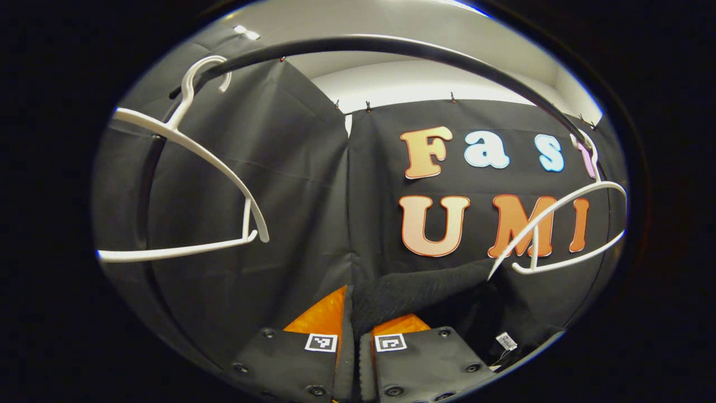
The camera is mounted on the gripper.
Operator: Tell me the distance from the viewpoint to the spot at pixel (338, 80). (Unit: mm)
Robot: 1539 millimetres
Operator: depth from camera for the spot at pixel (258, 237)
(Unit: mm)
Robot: 500 millimetres
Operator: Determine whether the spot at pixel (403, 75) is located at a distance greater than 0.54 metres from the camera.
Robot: yes
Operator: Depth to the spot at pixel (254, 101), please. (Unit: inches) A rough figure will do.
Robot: 18 inches
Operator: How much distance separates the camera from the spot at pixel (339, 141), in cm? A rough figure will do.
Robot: 98 centimetres
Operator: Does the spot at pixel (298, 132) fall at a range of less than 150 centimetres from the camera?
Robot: yes
